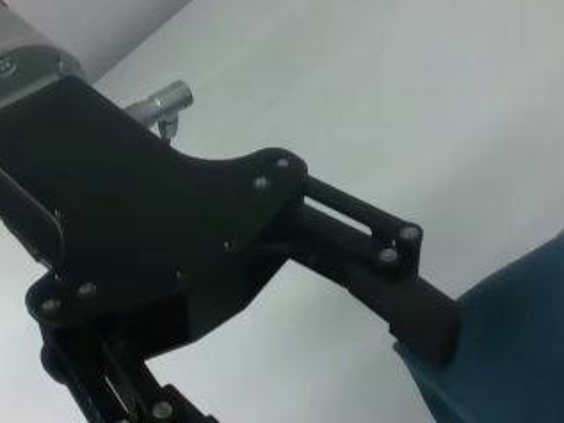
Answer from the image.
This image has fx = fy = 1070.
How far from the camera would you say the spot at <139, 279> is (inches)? The spot at <139, 279> sits about 10.6 inches away.
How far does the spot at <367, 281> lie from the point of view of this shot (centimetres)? Maybe 28.7 centimetres.
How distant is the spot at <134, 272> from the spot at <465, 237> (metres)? Best guess: 0.228 metres.
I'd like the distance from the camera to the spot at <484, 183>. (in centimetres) Estimated at 48.4 centimetres.
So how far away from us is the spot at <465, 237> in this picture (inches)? About 18.4 inches.
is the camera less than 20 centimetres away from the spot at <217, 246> No.
